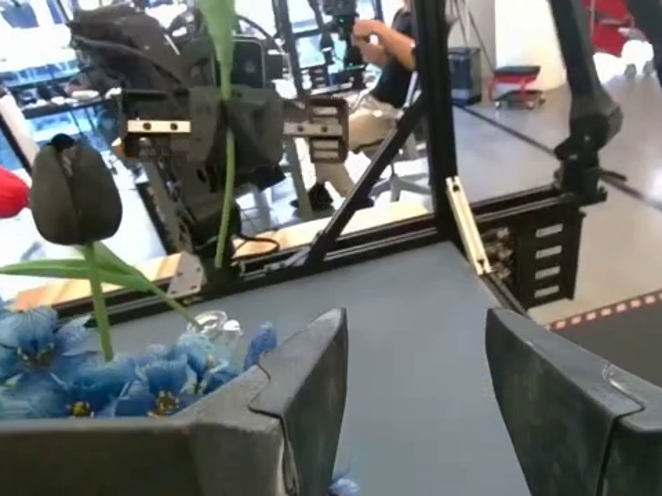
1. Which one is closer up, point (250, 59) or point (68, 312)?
Point (250, 59) is nearer the lens.
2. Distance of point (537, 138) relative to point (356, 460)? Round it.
Straight line: 3.4 m.
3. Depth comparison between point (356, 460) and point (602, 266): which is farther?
My answer is point (602, 266).
